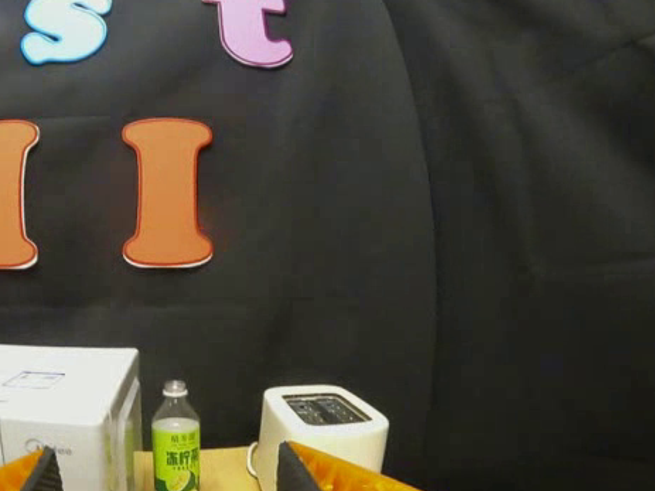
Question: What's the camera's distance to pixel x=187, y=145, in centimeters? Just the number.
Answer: 77.2

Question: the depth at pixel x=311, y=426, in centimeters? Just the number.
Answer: 47.5

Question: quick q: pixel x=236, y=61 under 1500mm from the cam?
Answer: yep

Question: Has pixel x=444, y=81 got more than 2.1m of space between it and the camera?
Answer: nope

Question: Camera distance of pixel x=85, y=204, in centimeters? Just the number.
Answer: 69.3

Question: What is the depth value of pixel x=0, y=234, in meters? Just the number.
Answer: 0.627

